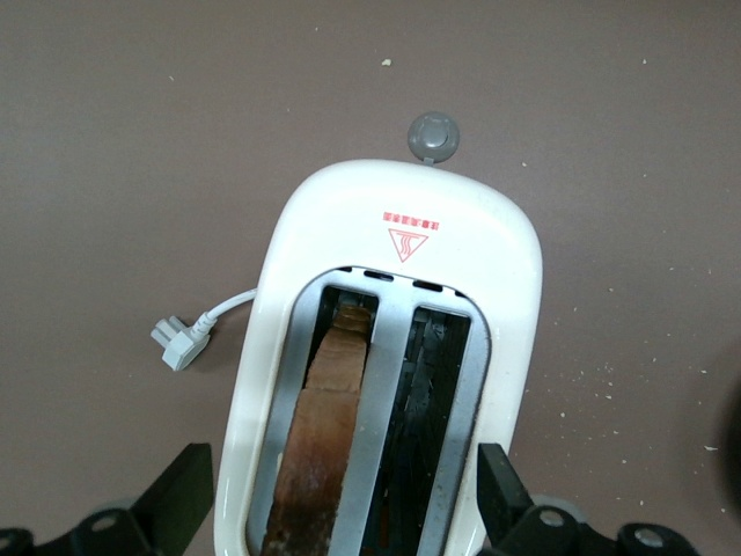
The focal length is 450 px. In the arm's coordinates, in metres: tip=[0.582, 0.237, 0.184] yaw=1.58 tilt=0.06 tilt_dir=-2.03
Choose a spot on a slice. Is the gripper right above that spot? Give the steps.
Slice: pixel (330, 430)
Going straight down, the gripper lands at: (346, 452)
Error right in the image ≈ -0.001 m
Error up in the image ≈ 0.021 m
Image right, in the arm's axes = (cos(yaw), sin(yaw)) = (cos(1.58), sin(1.58)) = (-0.009, 1.000)
Image up, in the arm's axes = (-sin(yaw), cos(yaw)) = (-1.000, -0.009)
Move = error right × image right + error up × image up = -0.001 × (-0.009, 1.000) + 0.021 × (-1.000, -0.009) = (-0.021, -0.001) m
Target = tip + move = (0.582, 0.237) + (-0.021, -0.001) = (0.561, 0.236) m
Length of the move = √((-0.021)² + (-0.001)²) = 0.021 m
Lined up (within 0.02 m)? 0.021 ≥ 0.02, so no
